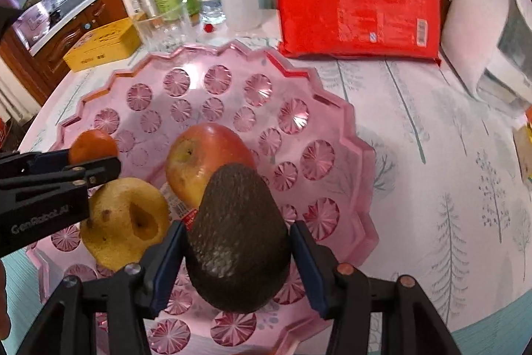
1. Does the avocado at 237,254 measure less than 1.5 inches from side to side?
No.
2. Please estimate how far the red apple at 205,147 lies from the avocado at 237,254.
8.0 centimetres.
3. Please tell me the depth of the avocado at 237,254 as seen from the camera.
8.9 centimetres.
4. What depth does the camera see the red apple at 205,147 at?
14.8 centimetres.
